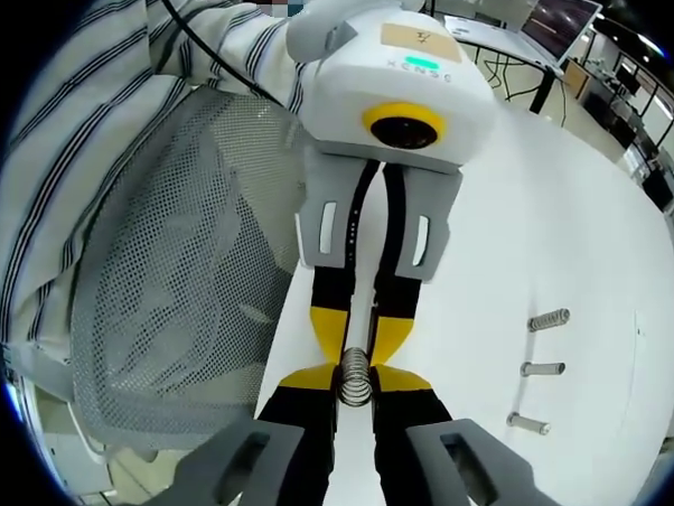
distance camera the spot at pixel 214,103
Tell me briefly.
Looking through the camera, the spot at pixel 214,103 is about 7.2 inches away.
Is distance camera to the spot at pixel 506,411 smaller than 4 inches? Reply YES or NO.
NO.
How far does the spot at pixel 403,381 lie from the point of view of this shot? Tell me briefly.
The depth of the spot at pixel 403,381 is 3.4 inches.
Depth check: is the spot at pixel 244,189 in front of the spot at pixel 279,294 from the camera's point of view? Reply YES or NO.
YES.
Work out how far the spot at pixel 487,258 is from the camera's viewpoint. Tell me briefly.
Relative to the camera, the spot at pixel 487,258 sits at a depth of 8.7 inches.
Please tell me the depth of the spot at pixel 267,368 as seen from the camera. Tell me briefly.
The camera is separated from the spot at pixel 267,368 by 8.0 inches.
